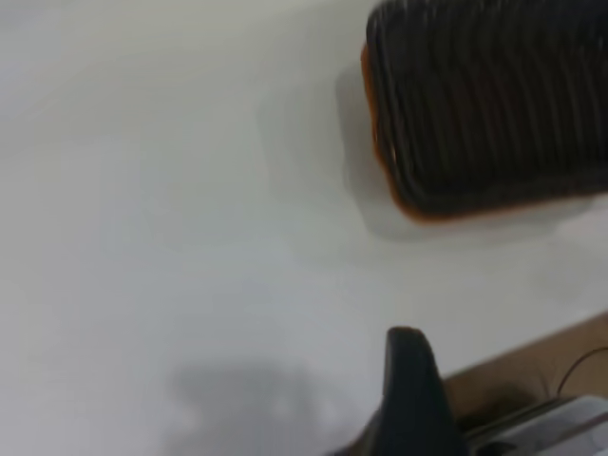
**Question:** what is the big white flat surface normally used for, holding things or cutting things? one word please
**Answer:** holding

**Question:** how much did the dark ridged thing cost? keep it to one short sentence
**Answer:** i can't tell its price from a photo.

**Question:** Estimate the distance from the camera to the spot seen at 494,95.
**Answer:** around 0.547 meters

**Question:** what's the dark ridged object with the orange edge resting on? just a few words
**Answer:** a white surface

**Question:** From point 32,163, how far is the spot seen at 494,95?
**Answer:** around 0.461 meters

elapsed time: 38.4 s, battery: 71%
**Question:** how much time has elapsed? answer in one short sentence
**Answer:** 38.4 s have elapsed.

